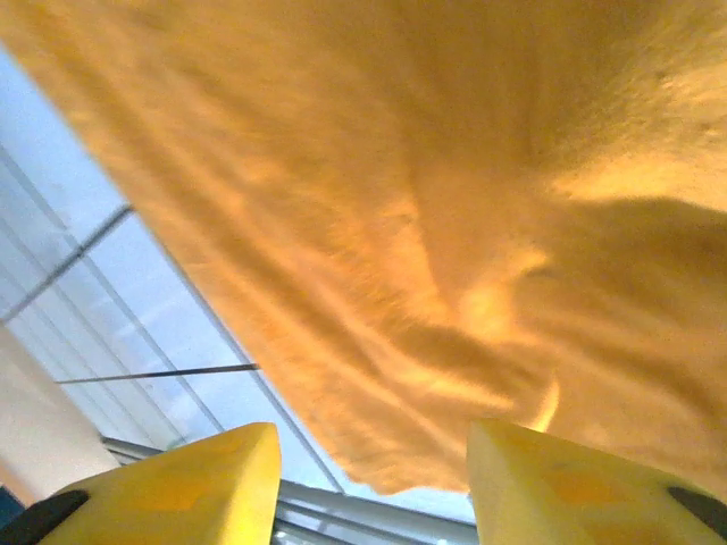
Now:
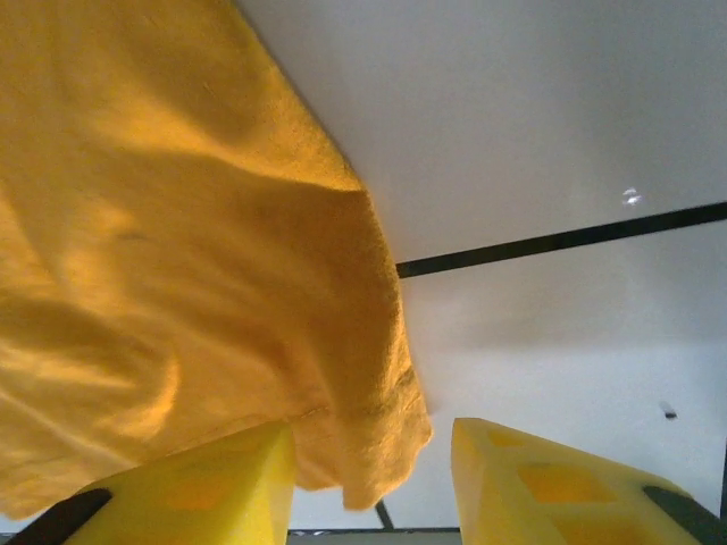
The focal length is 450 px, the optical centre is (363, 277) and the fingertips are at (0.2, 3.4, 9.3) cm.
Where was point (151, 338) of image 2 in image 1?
[533, 363]
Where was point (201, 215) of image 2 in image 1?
[629, 254]
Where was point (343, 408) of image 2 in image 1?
out of view
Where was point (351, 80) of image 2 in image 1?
out of view
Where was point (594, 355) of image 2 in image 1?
out of view
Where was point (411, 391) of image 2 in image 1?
out of view
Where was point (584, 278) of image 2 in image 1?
out of view
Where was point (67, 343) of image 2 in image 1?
[458, 364]
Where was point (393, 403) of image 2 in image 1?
out of view
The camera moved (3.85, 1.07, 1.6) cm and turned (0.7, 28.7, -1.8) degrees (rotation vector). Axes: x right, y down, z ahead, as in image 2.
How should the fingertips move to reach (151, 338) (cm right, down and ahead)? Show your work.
Match in image 1: (533, 363)
Lens distortion: small
Without the rotation = (533, 363) rotated by (-0.7, -28.7, 1.8) degrees = (297, 366)
Disparity in x = 297 - 151 = 146 px
Pixels from centre = 297 - 363 = -66 px
Depth = (focal length × move right - pixels from centre × move ahead) / disparity = (450 × 3.85 - (-66) × 1.6) / 146 = (1732.5 - (-105.6)) / 146 = 1838.1 / 146 = 12.6 cm
Right of the camera = (x - centre x) × depth / focal length = (151 - 363) × 12.6 / 450 = -5.9 cm
Down from the camera = (y - centre y) × depth / focal length = (338 - 277) × 12.6 / 450 = 1.7 cm
From the fingertips = (right, down, depth) - fingertips = (-5.9, 1.7, 12.6) - (0.2, 3.4, 9.3) = (-6.1, -1.7, 3.3) cm
If I closed now, would that point be between the fingertips? no
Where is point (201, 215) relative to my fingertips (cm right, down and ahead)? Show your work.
Match in image 1: (629, 254)
Lens distortion: small
Without the rotation = (629, 254) rotated by (-0.7, -28.7, 1.8) degrees = (378, 266)
Disparity in x = 378 - 201 = 177 px
Pixels from centre = 378 - 363 = 15 px
Depth = (focal length × move right - pixels from centre × move ahead) / disparity = (450 × 3.85 - 15 × 1.6) / 177 = (1732.5 - 24) / 177 = 1708.5 / 177 = 9.7 cm
Right of the camera = (x - centre x) × depth / focal length = (201 - 363) × 9.7 / 450 = -3.5 cm
Down from the camera = (y - centre y) × depth / focal length = (215 - 277) × 9.7 / 450 = -1.3 cm
From the fingertips = (right, down, depth) - fingertips = (-3.5, -1.3, 9.7) - (0.2, 3.4, 9.3) = (-3.7, -4.7, 0.4) cm
If I closed now, would that point be between the fingertips? no
